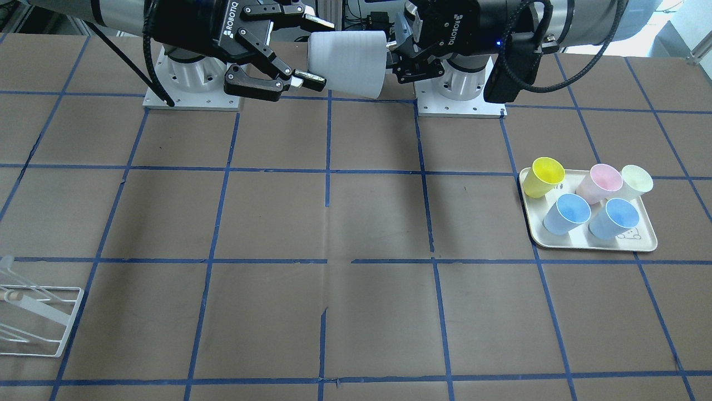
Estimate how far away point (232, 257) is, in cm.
84.4
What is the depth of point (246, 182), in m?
0.942
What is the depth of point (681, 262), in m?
0.891
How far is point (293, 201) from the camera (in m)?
0.920
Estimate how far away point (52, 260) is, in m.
0.824
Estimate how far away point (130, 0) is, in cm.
35.7
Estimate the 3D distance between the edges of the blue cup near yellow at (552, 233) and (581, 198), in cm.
9.9
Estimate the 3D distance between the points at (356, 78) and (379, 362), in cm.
54.9
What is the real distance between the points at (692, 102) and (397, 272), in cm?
105.6
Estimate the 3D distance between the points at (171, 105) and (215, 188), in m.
0.296
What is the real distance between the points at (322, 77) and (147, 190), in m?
0.677
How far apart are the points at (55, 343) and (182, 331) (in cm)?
23.0
